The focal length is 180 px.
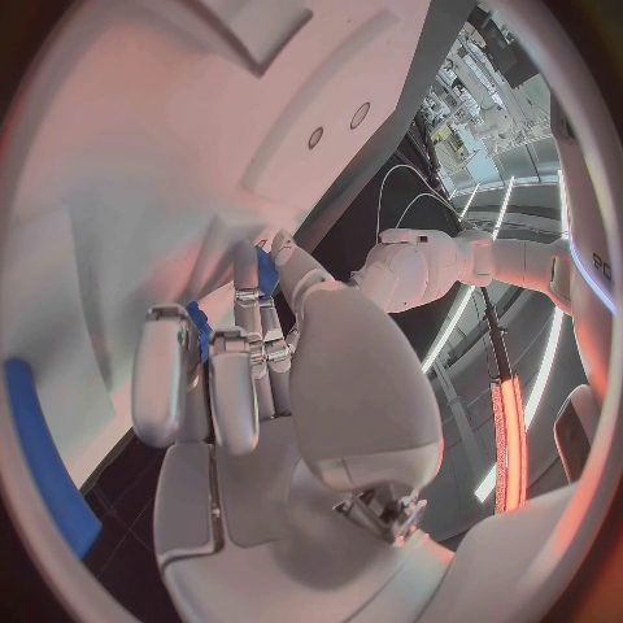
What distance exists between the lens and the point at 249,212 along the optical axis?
0.330 ft

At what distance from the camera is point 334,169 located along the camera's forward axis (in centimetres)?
14.9

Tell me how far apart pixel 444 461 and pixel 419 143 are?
122.92 inches

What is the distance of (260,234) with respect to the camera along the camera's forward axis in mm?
127

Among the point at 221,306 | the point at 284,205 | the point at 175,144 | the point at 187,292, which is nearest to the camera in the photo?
the point at 175,144

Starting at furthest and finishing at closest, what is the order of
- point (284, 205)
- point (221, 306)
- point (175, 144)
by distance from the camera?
point (221, 306) → point (284, 205) → point (175, 144)

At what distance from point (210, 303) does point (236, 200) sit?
0.306 feet

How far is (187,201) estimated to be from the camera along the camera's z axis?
0.056 m

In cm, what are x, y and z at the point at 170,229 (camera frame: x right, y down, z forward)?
(-5.5, -2.7, 5.6)

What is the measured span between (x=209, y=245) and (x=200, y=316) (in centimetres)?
5.2

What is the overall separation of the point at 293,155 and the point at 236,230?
0.047 metres

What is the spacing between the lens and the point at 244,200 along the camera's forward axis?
89 mm

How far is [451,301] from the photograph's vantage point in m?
1.127

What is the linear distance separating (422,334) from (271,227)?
1.324m

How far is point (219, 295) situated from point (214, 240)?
0.084 m

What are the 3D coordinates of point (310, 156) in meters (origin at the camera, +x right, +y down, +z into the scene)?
(0.003, -0.079, 0.095)

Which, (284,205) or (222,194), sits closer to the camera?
(222,194)

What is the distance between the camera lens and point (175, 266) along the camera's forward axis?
74 millimetres

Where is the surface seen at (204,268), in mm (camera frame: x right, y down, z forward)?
(-59, -20, 91)

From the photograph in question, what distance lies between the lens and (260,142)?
0.065 m

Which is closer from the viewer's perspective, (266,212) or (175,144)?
(175,144)

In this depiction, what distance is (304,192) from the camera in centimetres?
13.3

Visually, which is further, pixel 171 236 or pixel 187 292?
pixel 187 292
